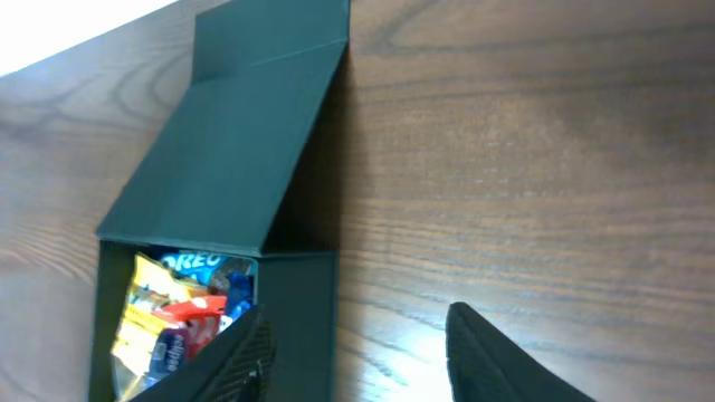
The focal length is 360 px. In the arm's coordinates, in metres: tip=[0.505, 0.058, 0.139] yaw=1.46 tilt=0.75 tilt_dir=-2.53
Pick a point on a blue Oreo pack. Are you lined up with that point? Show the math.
Blue Oreo pack: at (192, 264)
Spot straight below the gripper: (482, 280)
Error right in the picture ≈ -0.213 m
Error up in the picture ≈ 0.004 m
Picture right, in the arm's axes = (cos(yaw), sin(yaw)) = (cos(1.46), sin(1.46)) = (0.111, 0.994)
Picture up, in the arm's axes = (-sin(yaw), cos(yaw)) = (-0.994, 0.111)
Move = error right × picture right + error up × picture up = -0.213 × (0.111, 0.994) + 0.004 × (-0.994, 0.111) = (-0.028, -0.211) m
Target = tip + move = (0.505, 0.058) + (-0.028, -0.211) = (0.477, -0.153) m
Distance to move = √((-0.028)² + (-0.211)²) = 0.213 m
Lined up (within 0.02 m)? 0.213 ≥ 0.02, so no
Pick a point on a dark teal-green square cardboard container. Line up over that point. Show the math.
Dark teal-green square cardboard container: at (199, 200)
Spot straight below the gripper: (482, 280)
Error right in the picture ≈ -0.178 m
Error up in the picture ≈ 0.051 m
Picture right, in the arm's axes = (cos(yaw), sin(yaw)) = (cos(1.46), sin(1.46)) = (0.111, 0.994)
Picture up, in the arm's axes = (-sin(yaw), cos(yaw)) = (-0.994, 0.111)
Move = error right × picture right + error up × picture up = -0.178 × (0.111, 0.994) + 0.051 × (-0.994, 0.111) = (-0.070, -0.171) m
Target = tip + move = (0.505, 0.058) + (-0.070, -0.171) = (0.435, -0.113) m
Distance to move = √((-0.070)² + (-0.171)²) = 0.185 m
Lined up before the move (within 0.02 m)? 0.185 ≥ 0.02, so no
